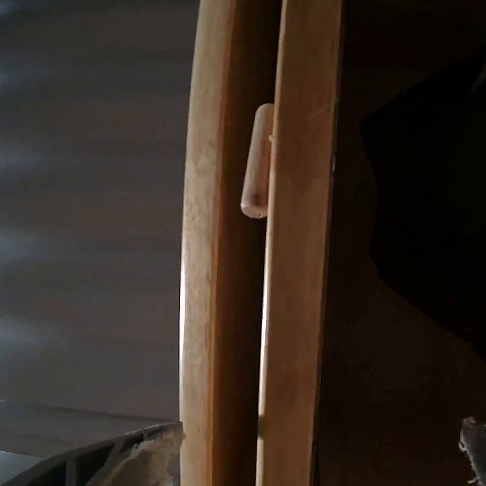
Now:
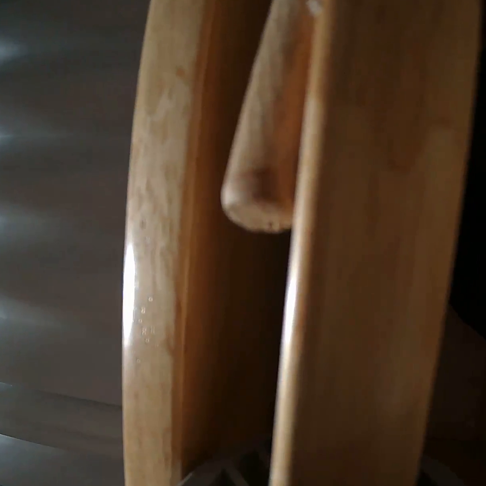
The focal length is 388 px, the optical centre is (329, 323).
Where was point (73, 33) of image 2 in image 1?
[55, 62]
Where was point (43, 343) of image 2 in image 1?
[35, 358]
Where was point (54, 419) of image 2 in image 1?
[49, 431]
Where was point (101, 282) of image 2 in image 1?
[90, 296]
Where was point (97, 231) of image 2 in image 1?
[85, 248]
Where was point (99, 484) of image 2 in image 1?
out of view
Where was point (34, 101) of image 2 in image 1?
[20, 128]
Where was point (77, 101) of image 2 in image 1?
[61, 126]
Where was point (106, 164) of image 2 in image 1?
[92, 185]
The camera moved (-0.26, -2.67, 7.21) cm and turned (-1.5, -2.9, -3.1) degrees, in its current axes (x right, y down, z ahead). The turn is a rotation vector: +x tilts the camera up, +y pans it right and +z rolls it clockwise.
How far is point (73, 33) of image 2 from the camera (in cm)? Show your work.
Same point in image 1: (55, 62)
Lens distortion: too large to triangulate
Estimated depth ≈ 77.4 cm
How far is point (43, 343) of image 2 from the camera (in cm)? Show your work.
Same point in image 1: (35, 358)
Lens distortion: too large to triangulate
Estimated depth ≈ 93.4 cm
